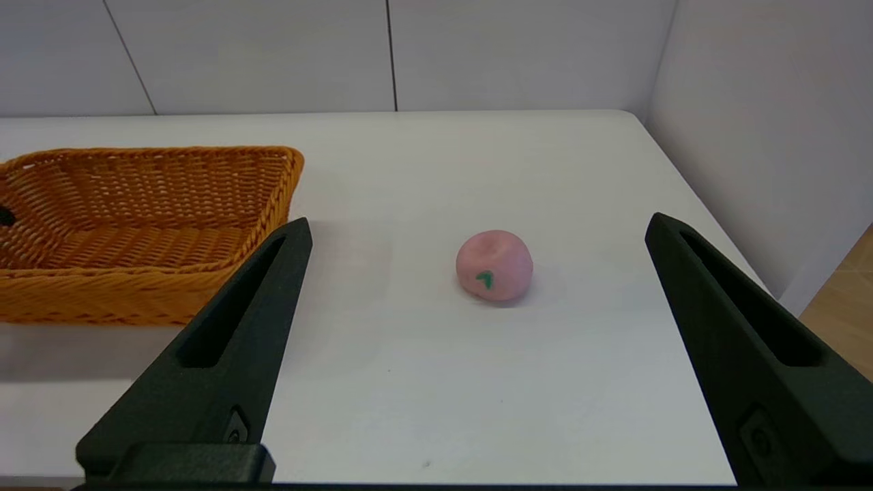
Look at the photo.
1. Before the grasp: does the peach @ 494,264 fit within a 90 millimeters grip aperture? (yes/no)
Yes.
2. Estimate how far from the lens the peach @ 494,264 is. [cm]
34.7 centimeters.
